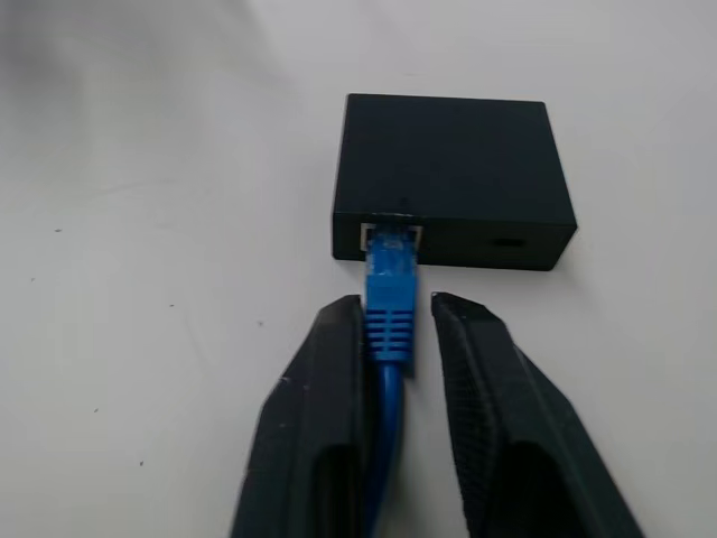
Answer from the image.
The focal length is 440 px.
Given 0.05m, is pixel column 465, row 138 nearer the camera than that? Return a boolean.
false
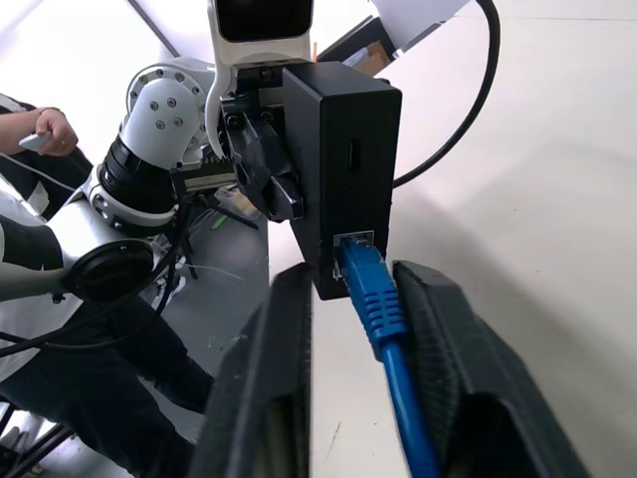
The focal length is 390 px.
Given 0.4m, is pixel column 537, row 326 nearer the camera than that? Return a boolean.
true
